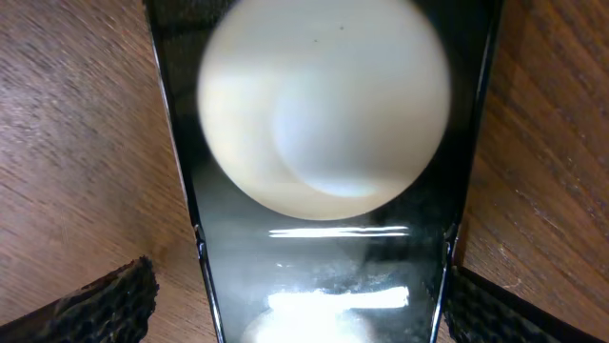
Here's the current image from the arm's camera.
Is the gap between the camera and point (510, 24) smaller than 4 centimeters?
no
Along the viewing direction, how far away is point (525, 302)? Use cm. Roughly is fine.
about 7 centimeters
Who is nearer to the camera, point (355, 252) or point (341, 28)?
point (341, 28)
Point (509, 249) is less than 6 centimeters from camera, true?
no
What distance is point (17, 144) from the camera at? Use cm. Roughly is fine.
about 9 centimeters
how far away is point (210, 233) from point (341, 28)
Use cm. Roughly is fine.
about 6 centimeters
